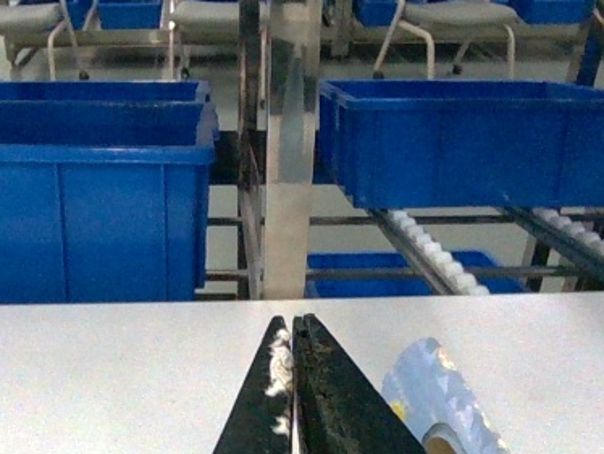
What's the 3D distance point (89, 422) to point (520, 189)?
812 mm.
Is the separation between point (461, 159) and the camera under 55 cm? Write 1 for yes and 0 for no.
0
